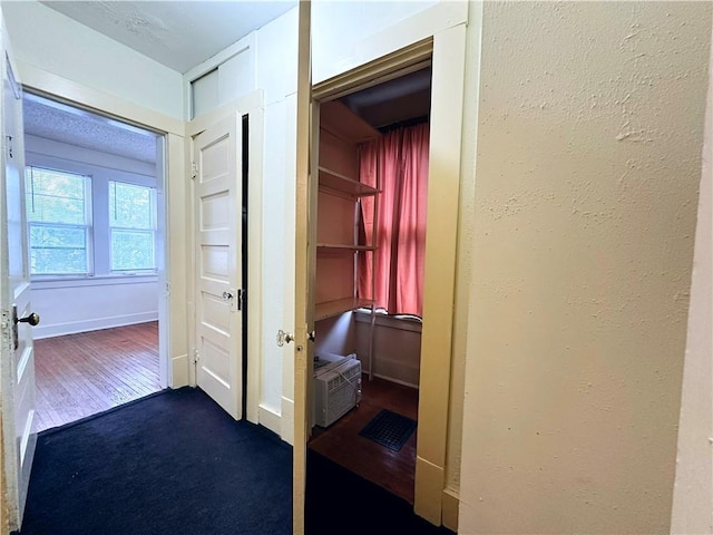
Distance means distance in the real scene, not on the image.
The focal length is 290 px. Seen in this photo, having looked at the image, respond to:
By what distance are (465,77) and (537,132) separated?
2.77 feet

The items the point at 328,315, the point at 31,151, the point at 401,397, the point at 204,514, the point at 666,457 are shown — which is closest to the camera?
the point at 666,457

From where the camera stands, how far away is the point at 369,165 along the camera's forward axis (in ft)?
8.95

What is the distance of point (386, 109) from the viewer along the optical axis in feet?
7.98

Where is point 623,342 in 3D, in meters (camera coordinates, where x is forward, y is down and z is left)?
(0.45, 0.12, -0.41)

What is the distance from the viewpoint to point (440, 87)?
1.21 m

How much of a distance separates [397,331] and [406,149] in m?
1.67

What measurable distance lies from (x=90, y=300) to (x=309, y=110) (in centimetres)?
506

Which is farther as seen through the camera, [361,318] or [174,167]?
[361,318]

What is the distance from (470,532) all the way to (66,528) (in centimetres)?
170

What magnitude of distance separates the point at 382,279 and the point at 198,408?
5.89ft

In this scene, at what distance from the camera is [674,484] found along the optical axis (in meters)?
0.41

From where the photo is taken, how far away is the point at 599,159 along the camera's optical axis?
46 cm

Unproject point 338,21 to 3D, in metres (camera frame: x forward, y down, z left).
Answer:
(1.49, -1.25, 0.09)

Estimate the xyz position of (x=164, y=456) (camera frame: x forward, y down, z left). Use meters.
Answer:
(1.68, 1.08, 1.10)

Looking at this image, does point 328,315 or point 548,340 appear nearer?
point 548,340

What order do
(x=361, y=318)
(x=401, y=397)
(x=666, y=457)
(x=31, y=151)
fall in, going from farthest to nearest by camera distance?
(x=31, y=151)
(x=361, y=318)
(x=401, y=397)
(x=666, y=457)

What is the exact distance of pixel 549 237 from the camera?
1.64ft

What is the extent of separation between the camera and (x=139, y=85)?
2160mm

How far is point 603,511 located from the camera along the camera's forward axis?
47cm

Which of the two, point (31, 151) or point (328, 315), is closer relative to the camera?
point (328, 315)

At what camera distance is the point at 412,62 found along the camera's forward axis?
133 cm

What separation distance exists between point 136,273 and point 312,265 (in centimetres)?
481
